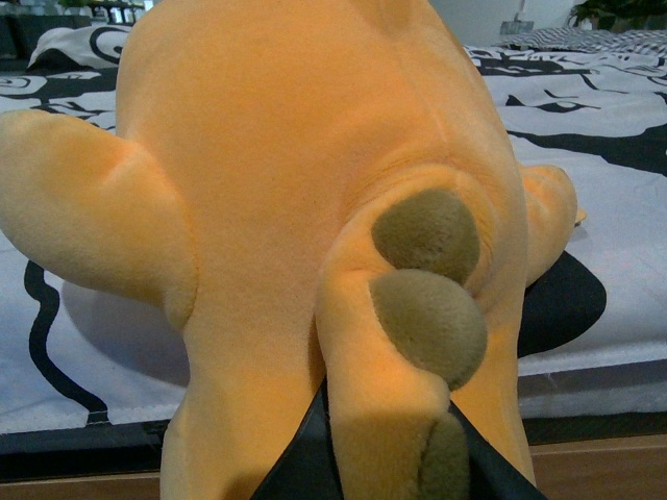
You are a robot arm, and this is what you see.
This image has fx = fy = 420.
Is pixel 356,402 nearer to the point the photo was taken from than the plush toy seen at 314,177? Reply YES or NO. YES
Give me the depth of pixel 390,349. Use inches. 2.6 inches from the camera.
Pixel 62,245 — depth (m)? It's 0.097 metres away.
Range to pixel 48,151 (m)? Close to 0.095 metres.
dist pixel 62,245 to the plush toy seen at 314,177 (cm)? I get 6.2 centimetres.
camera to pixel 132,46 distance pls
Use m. Somewhere near 0.117 metres.
